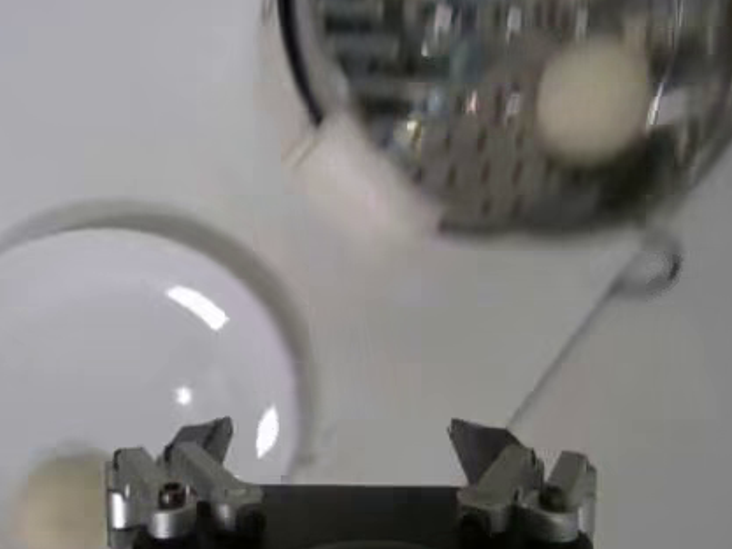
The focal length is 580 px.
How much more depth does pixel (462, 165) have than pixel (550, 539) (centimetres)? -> 24.3cm.
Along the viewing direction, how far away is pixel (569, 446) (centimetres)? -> 62.0cm.
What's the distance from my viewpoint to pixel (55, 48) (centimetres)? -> 43.7cm.
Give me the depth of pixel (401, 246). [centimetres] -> 54.3cm.
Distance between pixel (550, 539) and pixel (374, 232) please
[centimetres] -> 40.3cm.
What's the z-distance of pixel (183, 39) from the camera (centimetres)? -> 46.8cm.
